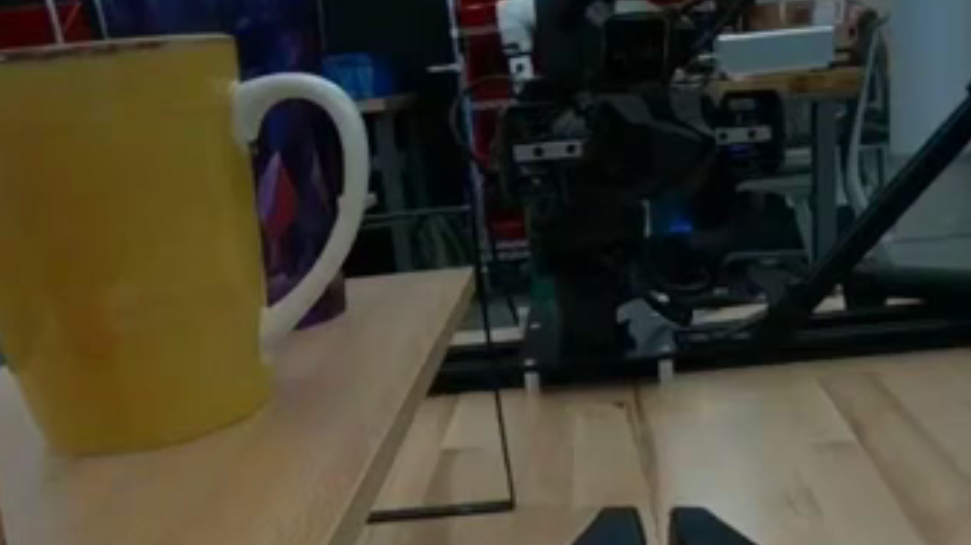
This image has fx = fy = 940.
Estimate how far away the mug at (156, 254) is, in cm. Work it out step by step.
Actual size: about 11.8 cm
Opposite edges: (135, 41), (175, 442)
Apparent size = sqrt((175 - 135)^2 + (442 - 41)^2) = 403 px
Distance = focal length * actual size / apparent size = 940 * 11.8 / 403 = 27.5 cm
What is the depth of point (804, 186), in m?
3.265
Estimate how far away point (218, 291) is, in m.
0.289
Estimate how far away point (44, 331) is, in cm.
27.5
